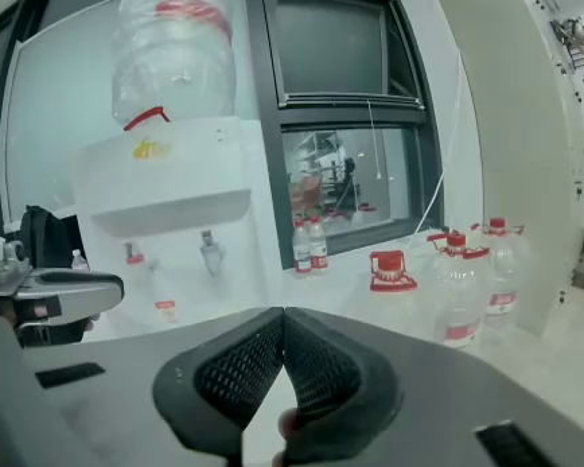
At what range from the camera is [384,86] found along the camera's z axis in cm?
105.6

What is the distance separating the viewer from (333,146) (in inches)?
43.85

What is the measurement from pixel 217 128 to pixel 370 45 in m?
1.392

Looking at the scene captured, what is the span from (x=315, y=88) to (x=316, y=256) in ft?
2.935

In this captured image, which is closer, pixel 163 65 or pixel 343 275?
pixel 163 65

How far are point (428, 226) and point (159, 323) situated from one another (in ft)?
4.457

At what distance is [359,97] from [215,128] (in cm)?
90.6

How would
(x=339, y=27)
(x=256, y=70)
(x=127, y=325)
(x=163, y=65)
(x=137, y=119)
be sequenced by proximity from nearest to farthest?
(x=163, y=65)
(x=137, y=119)
(x=127, y=325)
(x=256, y=70)
(x=339, y=27)

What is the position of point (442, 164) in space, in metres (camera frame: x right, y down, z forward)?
(0.863, -0.370, 0.976)

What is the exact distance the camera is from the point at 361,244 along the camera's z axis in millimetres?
1030

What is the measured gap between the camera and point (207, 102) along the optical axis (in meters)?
0.288

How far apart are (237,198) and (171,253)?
0.141m

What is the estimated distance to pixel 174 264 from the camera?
298mm

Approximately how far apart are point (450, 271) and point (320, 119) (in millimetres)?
807

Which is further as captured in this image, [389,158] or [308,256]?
[389,158]

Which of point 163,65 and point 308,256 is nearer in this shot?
point 163,65

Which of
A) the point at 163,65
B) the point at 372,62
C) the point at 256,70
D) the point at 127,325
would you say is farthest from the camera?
the point at 372,62

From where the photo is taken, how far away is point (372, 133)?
3.707ft

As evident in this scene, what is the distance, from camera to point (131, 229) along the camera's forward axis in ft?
0.861

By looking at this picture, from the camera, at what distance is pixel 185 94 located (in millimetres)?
251

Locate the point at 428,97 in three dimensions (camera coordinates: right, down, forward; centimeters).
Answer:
(79.2, -74.9, 88.5)

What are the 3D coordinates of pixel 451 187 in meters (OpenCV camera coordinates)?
(0.887, -0.231, 0.950)

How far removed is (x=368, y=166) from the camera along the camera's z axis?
122.0cm
